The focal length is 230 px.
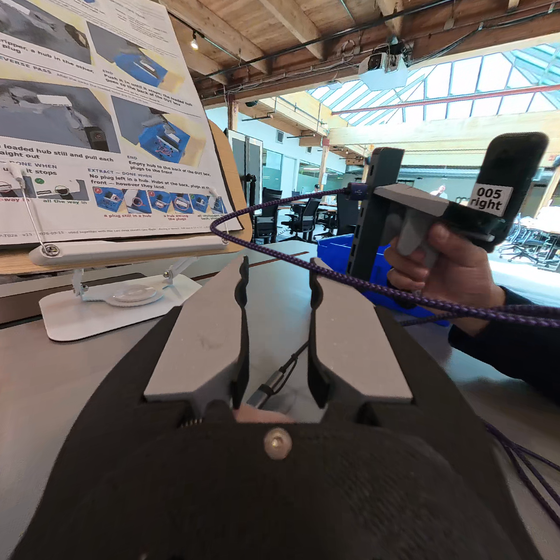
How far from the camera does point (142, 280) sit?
18.26 inches

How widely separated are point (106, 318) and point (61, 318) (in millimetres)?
55

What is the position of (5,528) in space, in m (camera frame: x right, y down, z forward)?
(-0.155, 0.140, 0.133)

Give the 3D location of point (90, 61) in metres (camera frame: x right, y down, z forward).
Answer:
(-0.239, -0.275, 0.296)

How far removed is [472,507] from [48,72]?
0.46 m

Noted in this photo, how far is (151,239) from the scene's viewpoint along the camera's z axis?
0.30 meters

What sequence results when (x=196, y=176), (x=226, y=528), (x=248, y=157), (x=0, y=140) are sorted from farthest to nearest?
(x=248, y=157) > (x=196, y=176) > (x=0, y=140) > (x=226, y=528)

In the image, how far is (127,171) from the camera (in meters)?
0.29

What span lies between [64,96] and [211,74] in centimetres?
605.4

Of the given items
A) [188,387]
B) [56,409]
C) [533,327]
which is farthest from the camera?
[533,327]

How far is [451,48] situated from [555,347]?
4758 millimetres

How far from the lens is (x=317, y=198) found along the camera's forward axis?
4.12 m

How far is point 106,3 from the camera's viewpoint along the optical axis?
34.6 centimetres

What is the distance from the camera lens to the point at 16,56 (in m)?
0.25

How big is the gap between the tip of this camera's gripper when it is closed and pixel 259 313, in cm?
25.5

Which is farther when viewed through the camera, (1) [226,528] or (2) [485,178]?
(2) [485,178]

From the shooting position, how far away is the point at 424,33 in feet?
10.71

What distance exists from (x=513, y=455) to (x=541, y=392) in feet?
0.44

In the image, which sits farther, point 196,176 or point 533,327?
point 196,176

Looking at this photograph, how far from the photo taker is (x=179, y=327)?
8.3 cm

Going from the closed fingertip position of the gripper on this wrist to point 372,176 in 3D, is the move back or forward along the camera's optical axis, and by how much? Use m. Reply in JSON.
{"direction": "forward", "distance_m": 0.047}

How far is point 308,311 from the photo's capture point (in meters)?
0.42

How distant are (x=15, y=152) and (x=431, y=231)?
1.346 feet

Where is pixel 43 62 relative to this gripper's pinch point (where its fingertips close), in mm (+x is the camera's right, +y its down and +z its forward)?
(-262, -226, 108)

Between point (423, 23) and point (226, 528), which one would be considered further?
point (423, 23)

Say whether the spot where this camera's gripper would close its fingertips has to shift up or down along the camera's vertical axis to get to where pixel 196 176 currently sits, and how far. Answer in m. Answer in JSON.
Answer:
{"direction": "up", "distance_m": 0.143}

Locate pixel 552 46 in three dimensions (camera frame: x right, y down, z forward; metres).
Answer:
(3.934, -3.374, 3.395)
